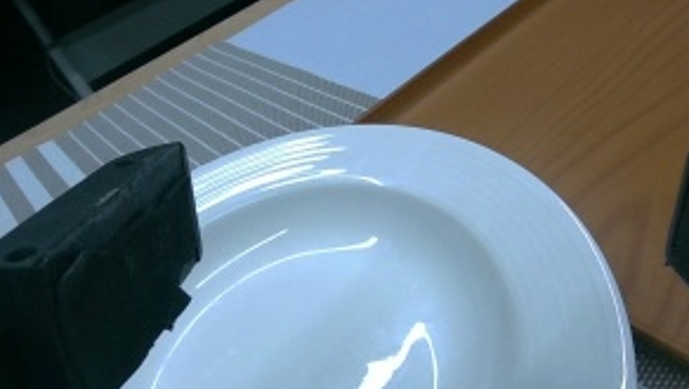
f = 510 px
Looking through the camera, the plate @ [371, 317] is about 7.5 inches away.
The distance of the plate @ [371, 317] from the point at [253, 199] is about 3.0 inches.
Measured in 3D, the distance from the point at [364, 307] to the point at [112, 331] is 5.1 inches.
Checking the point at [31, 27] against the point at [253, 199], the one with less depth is the point at [253, 199].
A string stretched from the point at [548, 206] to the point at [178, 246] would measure 4.9 inches.
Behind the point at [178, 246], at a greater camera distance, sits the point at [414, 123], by 7.4 inches.
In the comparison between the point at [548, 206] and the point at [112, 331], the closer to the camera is the point at [112, 331].
